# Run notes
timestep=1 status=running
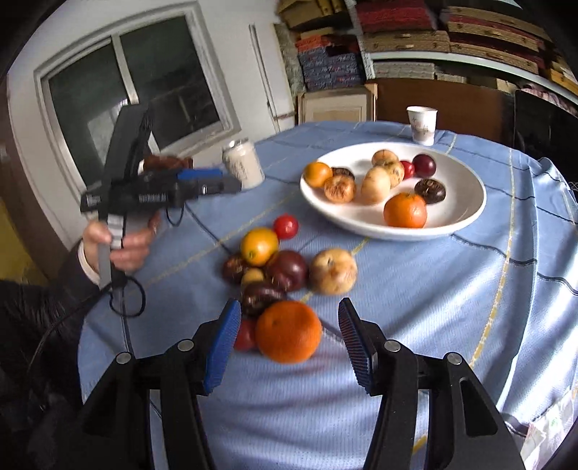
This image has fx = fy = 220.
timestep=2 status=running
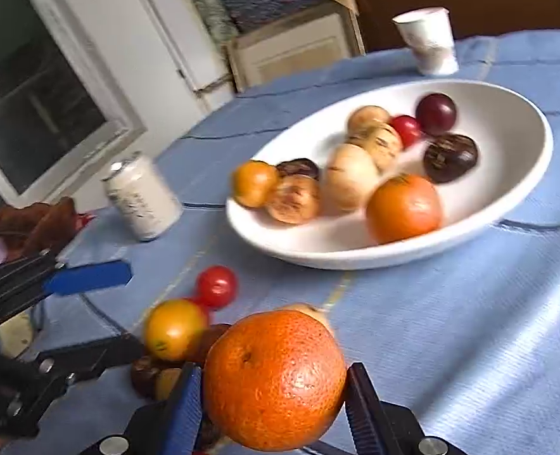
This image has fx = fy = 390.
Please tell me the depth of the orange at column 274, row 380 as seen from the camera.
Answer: About 100 mm.
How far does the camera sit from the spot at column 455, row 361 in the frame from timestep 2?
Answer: About 161 mm.
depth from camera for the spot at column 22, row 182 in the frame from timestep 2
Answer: About 1257 mm.
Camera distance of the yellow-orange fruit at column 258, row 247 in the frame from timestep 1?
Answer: About 202 mm.
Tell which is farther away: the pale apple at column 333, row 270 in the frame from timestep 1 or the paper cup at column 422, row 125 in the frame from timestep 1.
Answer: The paper cup.
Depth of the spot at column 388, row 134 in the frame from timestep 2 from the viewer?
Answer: About 282 mm.
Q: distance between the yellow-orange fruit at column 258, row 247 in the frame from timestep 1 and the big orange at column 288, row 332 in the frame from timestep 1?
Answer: About 90 mm.
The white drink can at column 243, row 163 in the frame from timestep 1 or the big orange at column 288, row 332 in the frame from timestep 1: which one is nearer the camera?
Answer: The big orange.
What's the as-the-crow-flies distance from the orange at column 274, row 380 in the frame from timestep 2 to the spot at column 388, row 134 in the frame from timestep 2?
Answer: About 229 mm.
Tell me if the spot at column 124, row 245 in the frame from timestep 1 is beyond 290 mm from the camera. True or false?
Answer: False.
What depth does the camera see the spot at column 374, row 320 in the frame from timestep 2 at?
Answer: About 204 mm.
